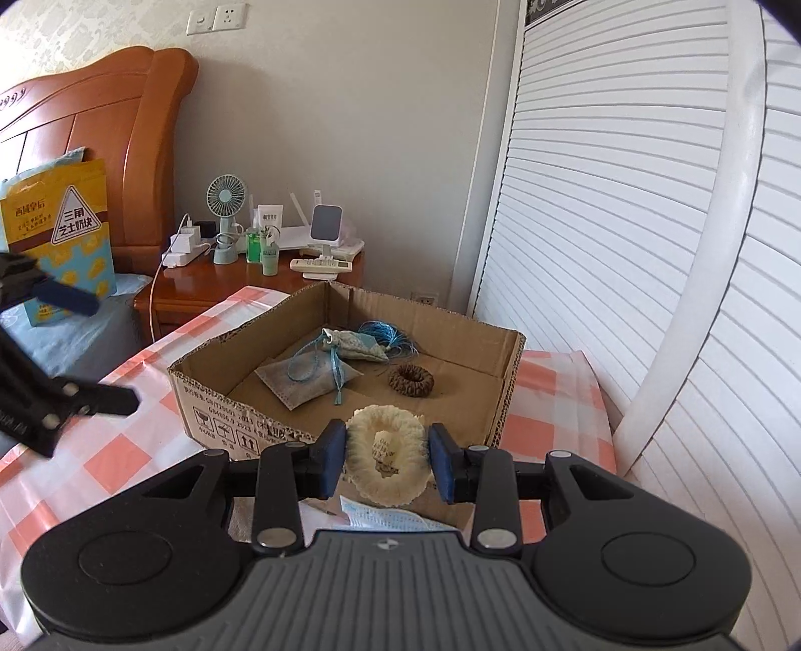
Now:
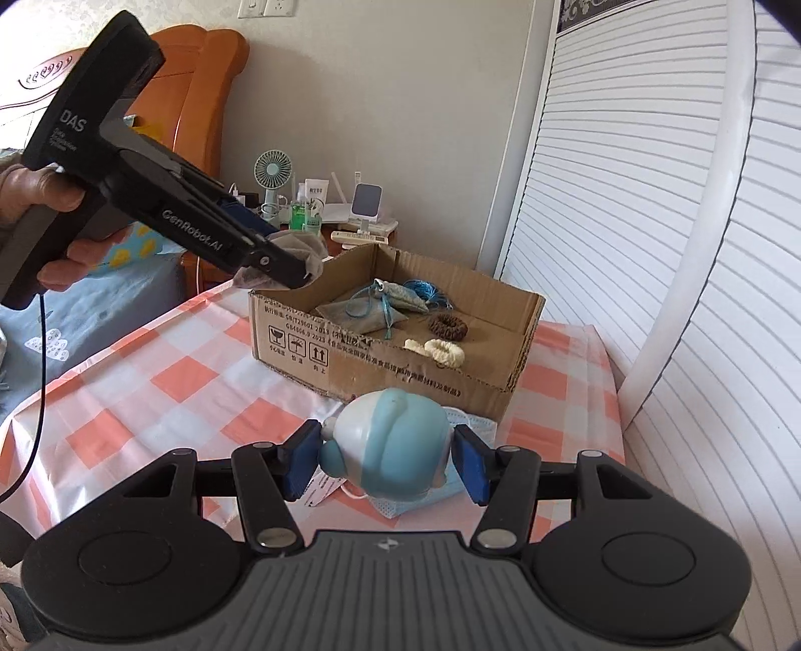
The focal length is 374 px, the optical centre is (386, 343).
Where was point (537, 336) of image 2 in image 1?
[518, 378]
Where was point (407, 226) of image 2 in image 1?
[373, 246]
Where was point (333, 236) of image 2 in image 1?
[292, 264]
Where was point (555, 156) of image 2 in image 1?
[532, 160]
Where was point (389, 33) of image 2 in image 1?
[345, 38]
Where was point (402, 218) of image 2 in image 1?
[368, 238]
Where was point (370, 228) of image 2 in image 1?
[333, 252]
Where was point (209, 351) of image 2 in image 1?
[142, 429]
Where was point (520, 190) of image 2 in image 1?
[494, 198]
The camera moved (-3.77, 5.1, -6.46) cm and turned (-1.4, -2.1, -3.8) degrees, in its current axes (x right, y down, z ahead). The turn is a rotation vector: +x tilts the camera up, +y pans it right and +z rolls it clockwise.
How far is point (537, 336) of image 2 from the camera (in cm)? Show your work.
In image 1: (518, 378)
Lens distortion: too large to triangulate
Depth by eye ≈ 49.4 cm
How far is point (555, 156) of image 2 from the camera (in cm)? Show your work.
In image 1: (532, 160)
Lens distortion: too large to triangulate
Depth by eye ≈ 75.1 cm
